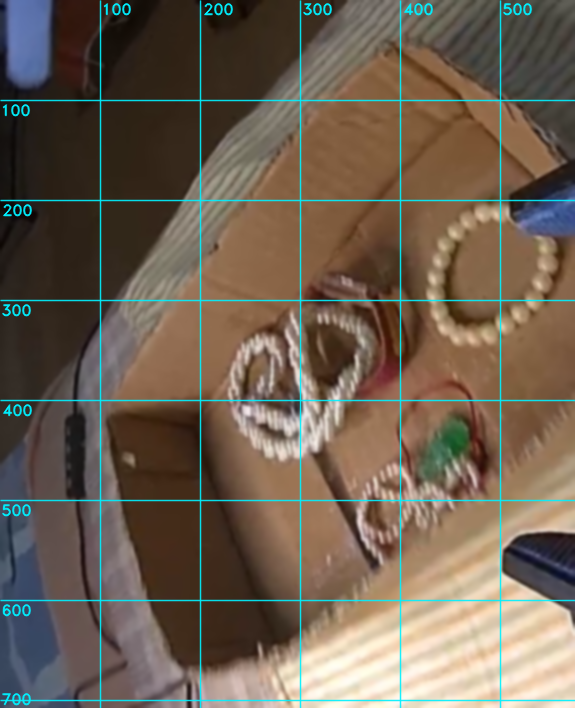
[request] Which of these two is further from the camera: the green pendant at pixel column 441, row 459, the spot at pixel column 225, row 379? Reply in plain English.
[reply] The spot at pixel column 225, row 379 is further away.
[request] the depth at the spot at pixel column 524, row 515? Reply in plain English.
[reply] 238 millimeters from the camera.
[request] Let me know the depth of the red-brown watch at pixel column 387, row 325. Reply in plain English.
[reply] I'd say 280 millimeters.
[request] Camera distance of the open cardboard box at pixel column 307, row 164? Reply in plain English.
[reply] The camera is 296 millimeters from the open cardboard box at pixel column 307, row 164.
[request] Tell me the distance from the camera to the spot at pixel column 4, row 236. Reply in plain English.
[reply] Close to 1828 millimeters.
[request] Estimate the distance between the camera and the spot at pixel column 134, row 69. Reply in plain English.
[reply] 1471 millimeters.
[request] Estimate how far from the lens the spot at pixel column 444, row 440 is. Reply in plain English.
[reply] 265 millimeters.
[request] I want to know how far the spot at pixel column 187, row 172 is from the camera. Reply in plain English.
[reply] About 1174 millimeters.
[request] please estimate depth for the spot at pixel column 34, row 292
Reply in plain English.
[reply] Approximately 1644 millimeters.
